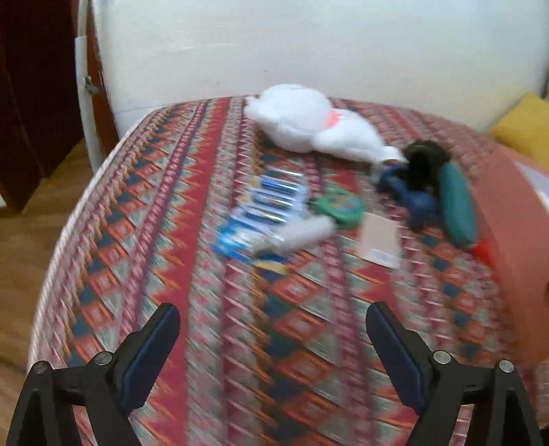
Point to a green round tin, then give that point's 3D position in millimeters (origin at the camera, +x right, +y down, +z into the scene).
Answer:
(339, 205), at (82, -34, 298)

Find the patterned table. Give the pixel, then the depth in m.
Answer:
(240, 326), 0.221 m

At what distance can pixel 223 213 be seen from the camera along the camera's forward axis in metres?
0.31

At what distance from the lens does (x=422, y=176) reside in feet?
0.99

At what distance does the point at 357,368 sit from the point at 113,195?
0.38 metres

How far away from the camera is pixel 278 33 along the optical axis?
493mm

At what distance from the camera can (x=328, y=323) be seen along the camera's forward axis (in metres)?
0.22

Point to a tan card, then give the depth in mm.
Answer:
[379, 238], 288 mm

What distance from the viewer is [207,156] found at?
38.0 centimetres

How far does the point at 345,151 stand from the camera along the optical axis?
0.33 meters

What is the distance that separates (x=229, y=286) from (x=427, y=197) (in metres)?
0.27

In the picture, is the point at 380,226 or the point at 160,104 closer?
the point at 380,226

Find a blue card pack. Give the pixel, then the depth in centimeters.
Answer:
[264, 205], 31.2 centimeters

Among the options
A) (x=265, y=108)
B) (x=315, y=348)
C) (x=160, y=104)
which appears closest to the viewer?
(x=315, y=348)

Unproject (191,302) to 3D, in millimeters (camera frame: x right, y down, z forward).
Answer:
(-75, 65, 233)

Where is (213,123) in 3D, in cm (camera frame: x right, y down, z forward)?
(-11.0, -21.4, 45.7)

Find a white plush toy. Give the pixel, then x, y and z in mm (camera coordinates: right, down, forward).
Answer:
[308, 120], at (52, -153, 319)

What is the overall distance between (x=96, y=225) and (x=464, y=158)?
2.333 ft

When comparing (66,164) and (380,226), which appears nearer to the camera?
(380,226)

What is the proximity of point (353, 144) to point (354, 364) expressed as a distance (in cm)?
27.0

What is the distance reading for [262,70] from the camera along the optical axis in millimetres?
573

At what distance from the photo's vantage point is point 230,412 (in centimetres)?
17.1

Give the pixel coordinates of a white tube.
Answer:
(305, 233)
